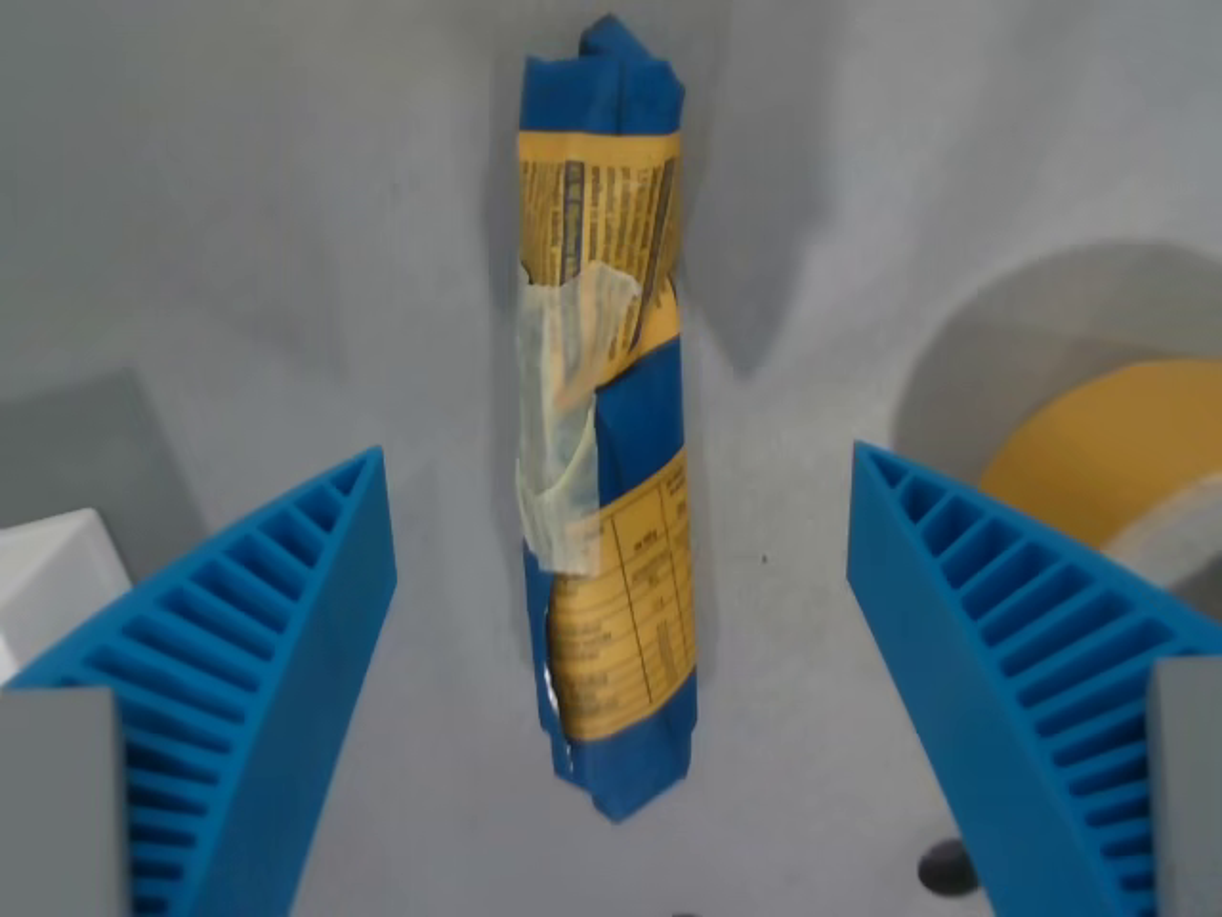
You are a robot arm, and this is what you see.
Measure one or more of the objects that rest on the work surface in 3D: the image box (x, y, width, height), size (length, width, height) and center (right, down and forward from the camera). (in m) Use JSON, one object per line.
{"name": "blue and yellow wrapper", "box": [519, 19, 178, 802], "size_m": [0.150, 0.033, 0.036], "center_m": [0.000, -0.003, 0.225]}

